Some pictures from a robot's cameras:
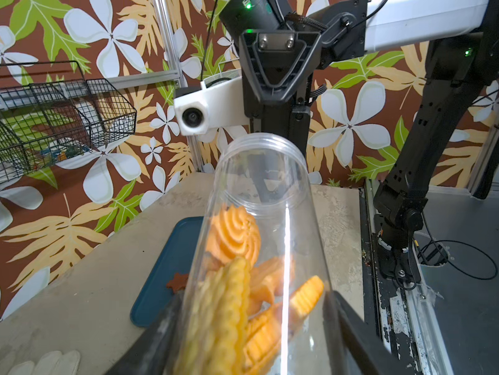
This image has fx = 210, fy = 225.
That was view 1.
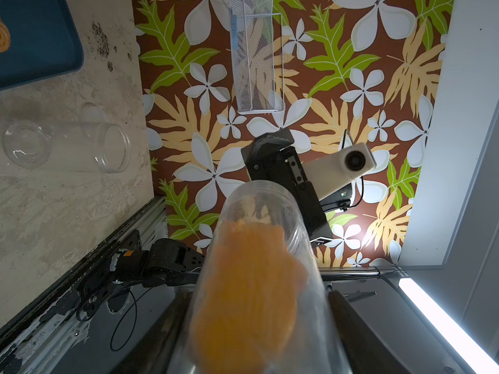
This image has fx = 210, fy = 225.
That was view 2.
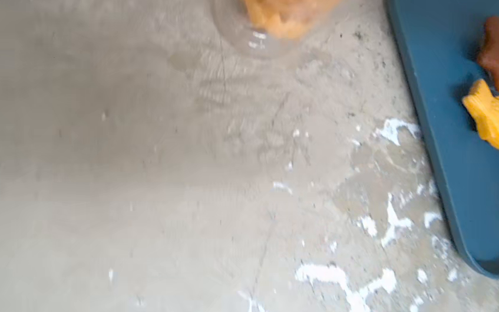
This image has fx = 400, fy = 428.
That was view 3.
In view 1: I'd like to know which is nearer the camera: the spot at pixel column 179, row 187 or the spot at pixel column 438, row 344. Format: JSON {"result": "spot at pixel column 438, row 344"}
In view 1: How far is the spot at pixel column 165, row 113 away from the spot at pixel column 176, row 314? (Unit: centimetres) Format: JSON {"result_cm": 87.4}
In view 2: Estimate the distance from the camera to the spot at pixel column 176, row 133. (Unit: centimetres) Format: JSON {"result_cm": 70.9}
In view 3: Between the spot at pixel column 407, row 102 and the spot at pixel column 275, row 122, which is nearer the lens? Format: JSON {"result": "spot at pixel column 275, row 122"}
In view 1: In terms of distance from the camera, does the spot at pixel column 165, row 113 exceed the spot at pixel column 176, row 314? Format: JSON {"result": true}
